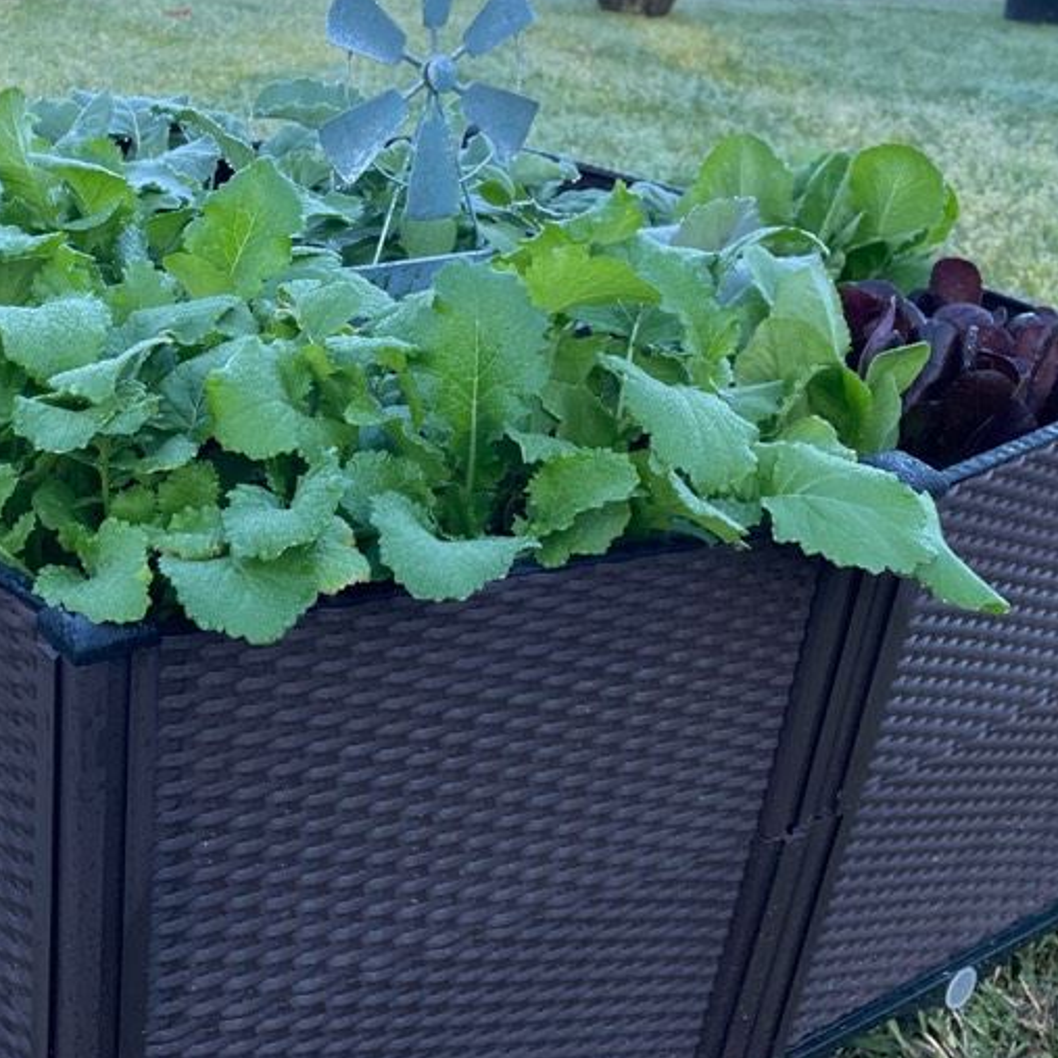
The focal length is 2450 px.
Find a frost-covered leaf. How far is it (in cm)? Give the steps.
Pixel: (476, 362)
Edges: (470, 499), (474, 263)
Size in pixels = sqrt((474 - 470)^2 + (499 - 263)^2) = 236 px
True size ≈ 18.3 cm
Depth = focal length * true size / size in pixels = 2450 * 18.3 / 236 = 190.0 cm
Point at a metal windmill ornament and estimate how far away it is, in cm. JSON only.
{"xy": [433, 76], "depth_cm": 229.2}
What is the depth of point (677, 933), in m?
2.172
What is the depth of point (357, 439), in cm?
191.6
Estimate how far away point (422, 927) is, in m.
1.971
